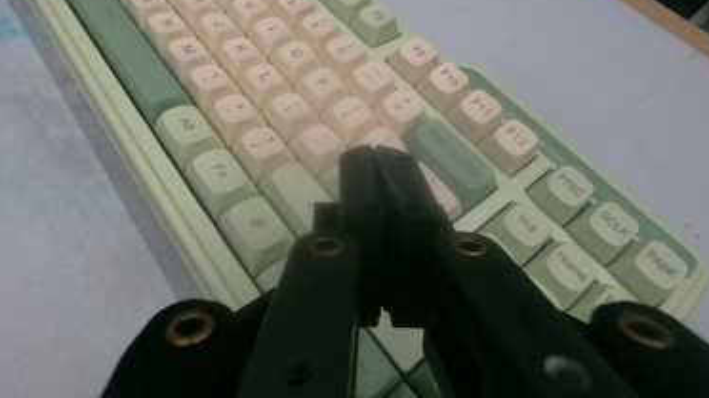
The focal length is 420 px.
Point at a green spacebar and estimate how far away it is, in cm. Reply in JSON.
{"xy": [151, 86], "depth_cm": 15.6}
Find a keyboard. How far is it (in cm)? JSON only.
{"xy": [252, 69], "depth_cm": 16.9}
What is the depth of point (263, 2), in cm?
19.7
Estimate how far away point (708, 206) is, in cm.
22.0
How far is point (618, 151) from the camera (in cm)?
23.2
